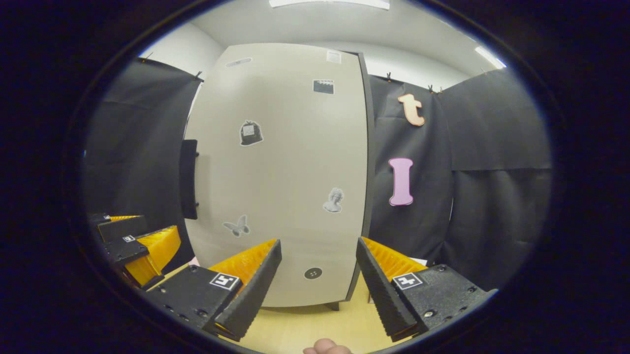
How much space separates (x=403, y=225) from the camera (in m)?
0.73

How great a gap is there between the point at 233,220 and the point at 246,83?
235 mm

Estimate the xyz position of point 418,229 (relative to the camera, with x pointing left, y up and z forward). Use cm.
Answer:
(-57.4, -31.4, 71.8)

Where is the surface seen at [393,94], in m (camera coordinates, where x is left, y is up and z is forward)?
(-0.449, 0.581, 0.722)

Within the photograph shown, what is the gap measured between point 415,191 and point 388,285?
815mm

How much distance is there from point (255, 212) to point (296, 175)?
0.272 feet

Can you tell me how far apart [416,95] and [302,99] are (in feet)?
3.00

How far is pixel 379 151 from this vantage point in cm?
75.0

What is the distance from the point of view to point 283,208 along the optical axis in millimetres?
214

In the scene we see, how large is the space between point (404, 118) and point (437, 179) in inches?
16.84

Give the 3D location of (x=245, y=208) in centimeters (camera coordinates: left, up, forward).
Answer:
(9.9, -4.4, 20.0)

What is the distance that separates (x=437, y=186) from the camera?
2.285ft

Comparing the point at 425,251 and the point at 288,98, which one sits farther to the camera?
the point at 425,251

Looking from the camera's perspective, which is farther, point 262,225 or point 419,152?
point 419,152

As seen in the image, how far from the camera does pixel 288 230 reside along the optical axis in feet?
0.71

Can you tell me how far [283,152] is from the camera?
0.683 ft

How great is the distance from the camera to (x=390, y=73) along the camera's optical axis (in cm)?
68.9

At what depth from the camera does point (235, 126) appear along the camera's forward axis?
0.19 meters

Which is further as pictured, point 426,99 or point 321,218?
point 426,99

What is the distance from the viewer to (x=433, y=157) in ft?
2.28

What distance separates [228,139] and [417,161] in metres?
0.84
